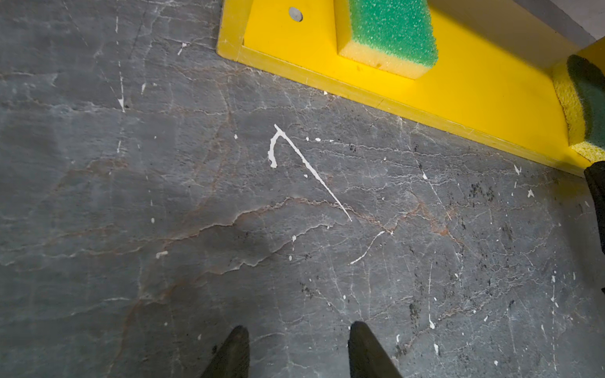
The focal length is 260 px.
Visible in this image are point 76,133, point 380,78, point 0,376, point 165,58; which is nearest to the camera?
point 0,376

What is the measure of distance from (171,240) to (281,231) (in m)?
0.052

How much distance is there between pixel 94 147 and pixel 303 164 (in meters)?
0.100

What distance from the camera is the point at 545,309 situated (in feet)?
0.704

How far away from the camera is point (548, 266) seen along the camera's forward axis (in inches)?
9.14

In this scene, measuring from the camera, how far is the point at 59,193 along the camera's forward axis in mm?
105

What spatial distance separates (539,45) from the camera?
12.78 inches

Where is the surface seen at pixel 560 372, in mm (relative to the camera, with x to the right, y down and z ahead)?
(197, 132, 201)

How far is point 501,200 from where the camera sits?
22.9cm

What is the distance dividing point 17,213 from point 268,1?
157 mm

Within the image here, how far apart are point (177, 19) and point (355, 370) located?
7.06 inches

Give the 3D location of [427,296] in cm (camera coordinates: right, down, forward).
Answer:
(7.9, 6.4, 16.8)

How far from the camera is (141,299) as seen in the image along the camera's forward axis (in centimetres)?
10.6

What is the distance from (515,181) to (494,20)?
0.548 ft

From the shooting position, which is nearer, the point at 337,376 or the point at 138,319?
the point at 138,319

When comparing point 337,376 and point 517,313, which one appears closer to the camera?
point 337,376

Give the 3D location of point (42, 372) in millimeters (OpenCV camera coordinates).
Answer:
(-90, 60, 90)

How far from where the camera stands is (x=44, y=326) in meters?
0.093

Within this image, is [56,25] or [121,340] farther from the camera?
[56,25]

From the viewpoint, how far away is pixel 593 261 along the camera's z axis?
0.268 metres

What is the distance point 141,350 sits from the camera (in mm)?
102

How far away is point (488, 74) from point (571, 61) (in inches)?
5.83

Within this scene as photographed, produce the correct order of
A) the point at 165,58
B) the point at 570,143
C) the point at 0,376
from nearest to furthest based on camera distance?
1. the point at 0,376
2. the point at 165,58
3. the point at 570,143
